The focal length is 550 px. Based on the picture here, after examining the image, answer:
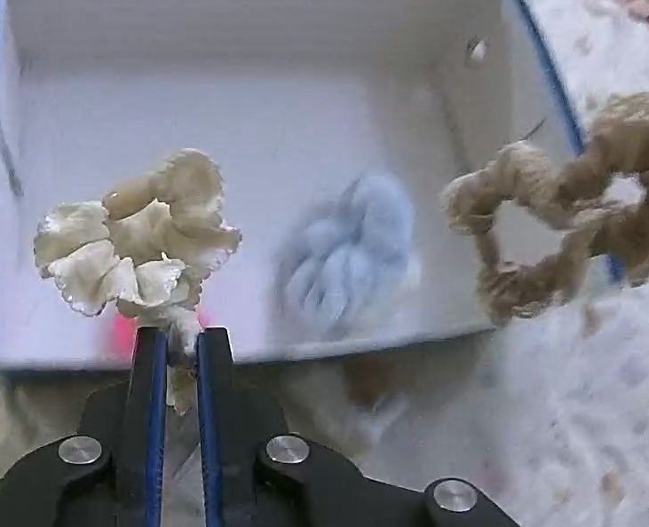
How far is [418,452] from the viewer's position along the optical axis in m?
0.331

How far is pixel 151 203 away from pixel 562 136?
290 millimetres

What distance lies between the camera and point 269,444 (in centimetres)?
8.5

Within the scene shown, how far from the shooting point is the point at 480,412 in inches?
14.10

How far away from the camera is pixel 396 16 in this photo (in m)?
0.372

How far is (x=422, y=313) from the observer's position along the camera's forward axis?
1.220 feet

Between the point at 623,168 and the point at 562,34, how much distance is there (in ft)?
2.134

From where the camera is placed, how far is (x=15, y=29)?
0.931 ft

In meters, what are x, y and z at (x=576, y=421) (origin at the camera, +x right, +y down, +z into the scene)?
(0.204, 0.125, 0.387)

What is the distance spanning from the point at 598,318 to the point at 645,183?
35.7 centimetres

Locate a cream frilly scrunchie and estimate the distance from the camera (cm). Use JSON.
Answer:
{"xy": [136, 239], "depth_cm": 11.8}

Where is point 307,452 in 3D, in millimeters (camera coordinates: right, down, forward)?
(-1, 30, 84)

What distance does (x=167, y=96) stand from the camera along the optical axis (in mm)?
348

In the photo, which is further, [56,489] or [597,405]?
[597,405]

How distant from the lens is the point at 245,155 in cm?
35.7

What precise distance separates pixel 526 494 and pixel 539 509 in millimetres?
18

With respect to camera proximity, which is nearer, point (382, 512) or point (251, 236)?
point (382, 512)

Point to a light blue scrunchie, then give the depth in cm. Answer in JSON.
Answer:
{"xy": [351, 252], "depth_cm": 31.5}

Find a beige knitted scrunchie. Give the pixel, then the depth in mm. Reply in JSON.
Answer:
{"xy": [573, 212], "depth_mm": 140}
